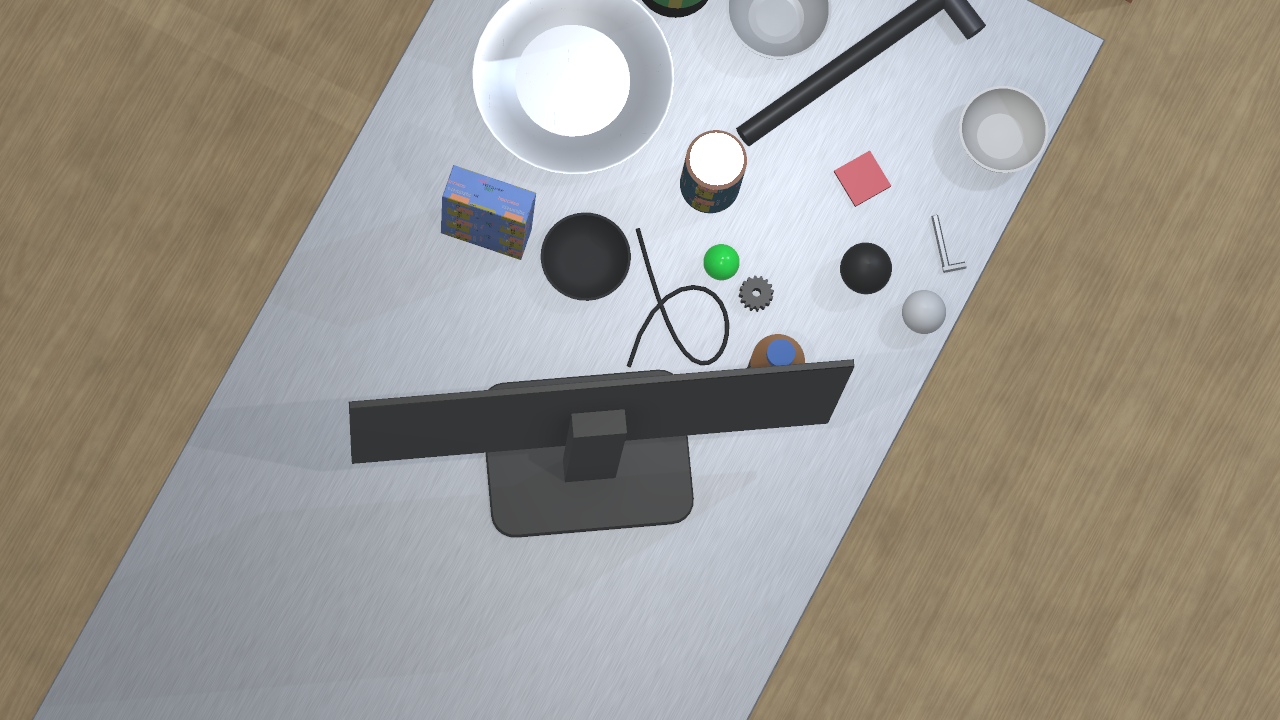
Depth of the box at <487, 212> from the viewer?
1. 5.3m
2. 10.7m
1

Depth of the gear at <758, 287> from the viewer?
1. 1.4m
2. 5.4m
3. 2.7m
2

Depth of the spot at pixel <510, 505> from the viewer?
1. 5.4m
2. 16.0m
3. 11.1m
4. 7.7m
1

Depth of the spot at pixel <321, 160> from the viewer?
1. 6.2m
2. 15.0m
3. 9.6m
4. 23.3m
1

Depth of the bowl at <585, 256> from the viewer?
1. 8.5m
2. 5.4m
2

